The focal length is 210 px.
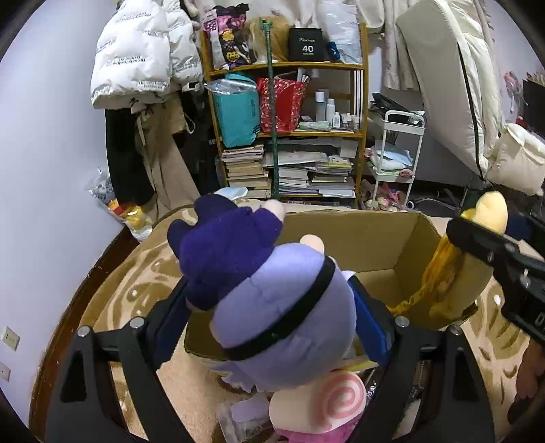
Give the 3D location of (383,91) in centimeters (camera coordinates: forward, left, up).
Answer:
(87.5, -63.0, 72.6)

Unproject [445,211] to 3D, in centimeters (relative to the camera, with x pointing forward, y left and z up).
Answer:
(93.4, -105.3, 6.6)

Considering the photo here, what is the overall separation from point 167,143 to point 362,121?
0.882 meters

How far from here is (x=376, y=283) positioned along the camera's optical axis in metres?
0.262

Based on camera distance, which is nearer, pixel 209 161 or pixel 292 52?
pixel 292 52

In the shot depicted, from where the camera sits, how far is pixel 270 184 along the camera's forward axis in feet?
3.365

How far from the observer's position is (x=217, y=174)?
3.419ft

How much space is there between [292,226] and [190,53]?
0.805 metres

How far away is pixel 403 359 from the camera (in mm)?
48

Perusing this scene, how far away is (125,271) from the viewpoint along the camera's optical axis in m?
0.348

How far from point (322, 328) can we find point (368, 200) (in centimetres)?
106.9

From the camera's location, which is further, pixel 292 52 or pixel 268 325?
pixel 292 52

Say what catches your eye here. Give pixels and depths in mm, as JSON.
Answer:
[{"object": "purple plush", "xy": [273, 307], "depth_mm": 72}]

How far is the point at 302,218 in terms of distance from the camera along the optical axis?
218 millimetres

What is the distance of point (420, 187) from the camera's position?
3.858 feet

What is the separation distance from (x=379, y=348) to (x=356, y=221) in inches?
6.87

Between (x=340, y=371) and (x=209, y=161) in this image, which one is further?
(x=209, y=161)

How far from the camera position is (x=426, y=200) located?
3.306 feet
